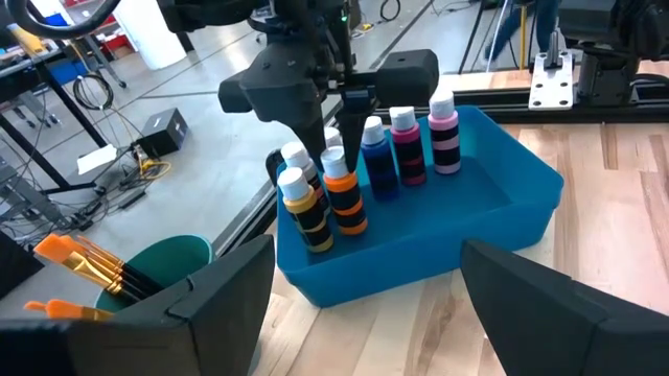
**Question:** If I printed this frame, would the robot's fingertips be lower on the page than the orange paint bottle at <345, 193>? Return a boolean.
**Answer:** True.

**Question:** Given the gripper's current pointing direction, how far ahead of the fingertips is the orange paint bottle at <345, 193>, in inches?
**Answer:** 8.8 in.

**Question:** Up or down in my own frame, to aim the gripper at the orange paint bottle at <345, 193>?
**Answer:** Down.

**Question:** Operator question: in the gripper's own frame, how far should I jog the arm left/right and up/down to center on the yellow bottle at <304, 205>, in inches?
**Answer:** 1.7 in left, then 2.9 in down.

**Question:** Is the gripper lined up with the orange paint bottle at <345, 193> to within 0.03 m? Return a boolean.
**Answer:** False

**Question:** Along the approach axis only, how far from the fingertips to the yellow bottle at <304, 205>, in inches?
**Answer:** 8.5 in.

